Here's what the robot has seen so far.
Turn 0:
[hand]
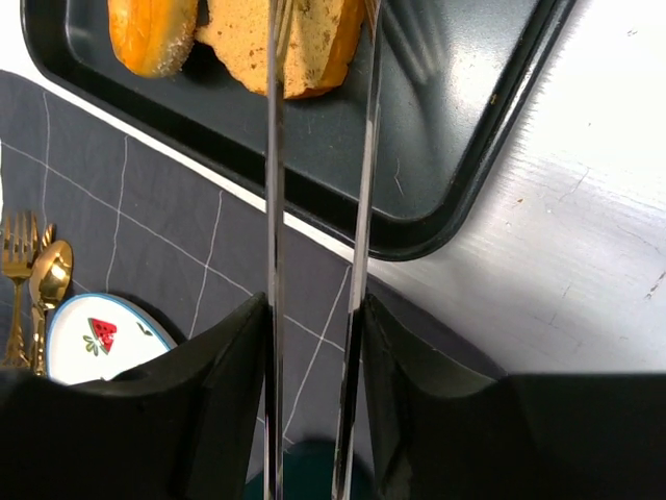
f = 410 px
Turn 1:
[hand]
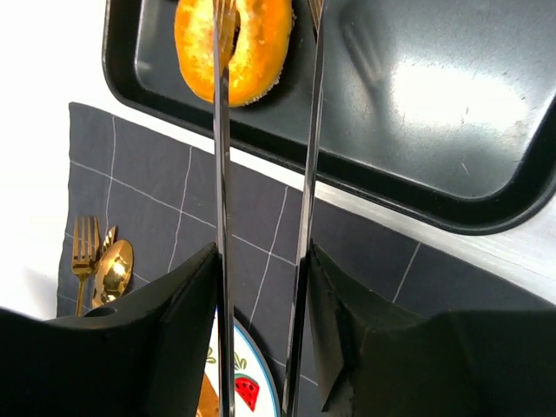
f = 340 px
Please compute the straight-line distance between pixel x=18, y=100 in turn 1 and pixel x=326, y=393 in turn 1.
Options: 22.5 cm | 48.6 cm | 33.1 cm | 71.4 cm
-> 48.6 cm
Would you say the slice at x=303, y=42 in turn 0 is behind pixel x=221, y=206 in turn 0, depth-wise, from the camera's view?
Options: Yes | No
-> No
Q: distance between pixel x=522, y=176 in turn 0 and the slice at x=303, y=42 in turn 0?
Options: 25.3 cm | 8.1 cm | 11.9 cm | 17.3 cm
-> 11.9 cm
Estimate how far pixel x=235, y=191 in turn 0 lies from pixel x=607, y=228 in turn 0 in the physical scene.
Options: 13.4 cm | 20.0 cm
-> 20.0 cm
